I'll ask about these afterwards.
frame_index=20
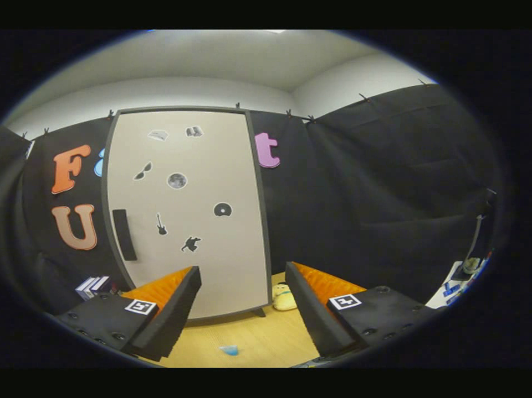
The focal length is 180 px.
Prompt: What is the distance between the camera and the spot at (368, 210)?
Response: 39.6 in

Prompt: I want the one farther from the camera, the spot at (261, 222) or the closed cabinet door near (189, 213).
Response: the spot at (261, 222)

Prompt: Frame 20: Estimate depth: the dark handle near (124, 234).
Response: 10.7 in

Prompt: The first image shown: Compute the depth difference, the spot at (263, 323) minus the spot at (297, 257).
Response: -24.7 in

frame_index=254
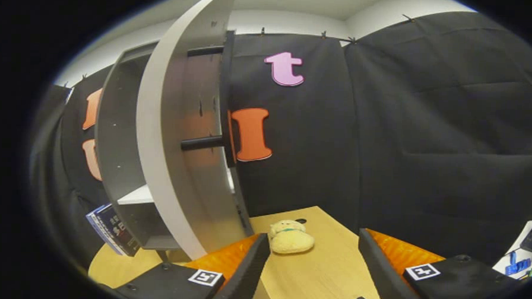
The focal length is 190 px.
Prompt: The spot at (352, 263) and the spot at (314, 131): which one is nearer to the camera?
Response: the spot at (352, 263)

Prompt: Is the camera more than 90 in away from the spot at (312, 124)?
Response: no

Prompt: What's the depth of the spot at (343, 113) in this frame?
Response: 41.0 in

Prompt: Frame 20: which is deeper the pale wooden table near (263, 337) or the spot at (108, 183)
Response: the pale wooden table near (263, 337)

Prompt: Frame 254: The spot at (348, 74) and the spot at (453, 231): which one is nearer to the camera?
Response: the spot at (453, 231)

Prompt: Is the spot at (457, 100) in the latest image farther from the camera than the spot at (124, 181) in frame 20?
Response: yes

